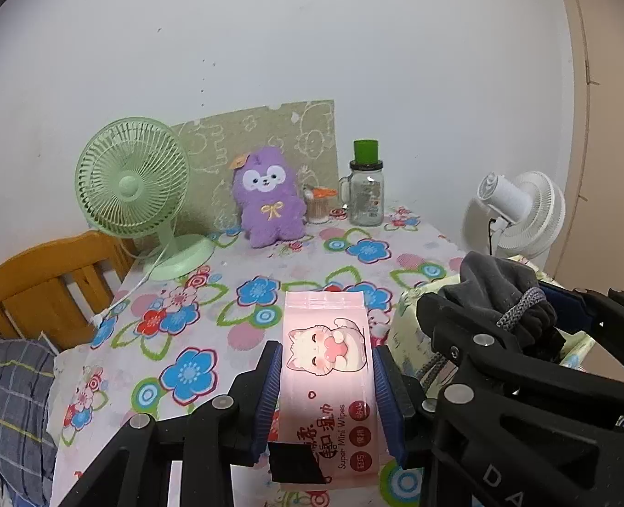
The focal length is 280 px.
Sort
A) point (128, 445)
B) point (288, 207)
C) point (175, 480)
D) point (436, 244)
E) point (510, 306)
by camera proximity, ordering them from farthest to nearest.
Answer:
point (288, 207) > point (436, 244) > point (175, 480) > point (510, 306) > point (128, 445)

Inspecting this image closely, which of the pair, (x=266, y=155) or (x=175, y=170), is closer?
(x=175, y=170)

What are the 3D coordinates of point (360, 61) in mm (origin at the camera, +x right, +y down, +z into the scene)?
(110, -468, 563)

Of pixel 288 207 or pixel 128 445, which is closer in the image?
pixel 128 445

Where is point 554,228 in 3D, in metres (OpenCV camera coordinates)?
(0.642, -0.084, 0.548)

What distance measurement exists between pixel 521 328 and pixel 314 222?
0.585 m

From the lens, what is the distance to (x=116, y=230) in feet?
1.356

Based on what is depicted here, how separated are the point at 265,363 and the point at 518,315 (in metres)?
0.097

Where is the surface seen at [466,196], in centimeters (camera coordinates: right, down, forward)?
(49.6, -19.4, 80.7)

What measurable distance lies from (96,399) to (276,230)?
451 mm

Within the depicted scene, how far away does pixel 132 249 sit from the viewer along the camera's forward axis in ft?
2.070

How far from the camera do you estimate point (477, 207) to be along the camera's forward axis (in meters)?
0.833

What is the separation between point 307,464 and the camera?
83 mm

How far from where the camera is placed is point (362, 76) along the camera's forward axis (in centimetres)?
58.3

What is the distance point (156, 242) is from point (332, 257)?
463 millimetres

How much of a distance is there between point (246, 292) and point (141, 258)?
11.56 inches

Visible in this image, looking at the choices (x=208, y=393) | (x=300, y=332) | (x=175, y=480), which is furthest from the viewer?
(x=208, y=393)

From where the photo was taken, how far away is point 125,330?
1.278ft

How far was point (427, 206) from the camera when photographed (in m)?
0.793

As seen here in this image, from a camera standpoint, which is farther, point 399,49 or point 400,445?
point 399,49

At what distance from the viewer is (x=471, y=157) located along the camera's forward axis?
2.433 feet

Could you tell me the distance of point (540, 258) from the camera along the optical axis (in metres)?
1.017

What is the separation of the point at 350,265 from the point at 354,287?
0.062 metres
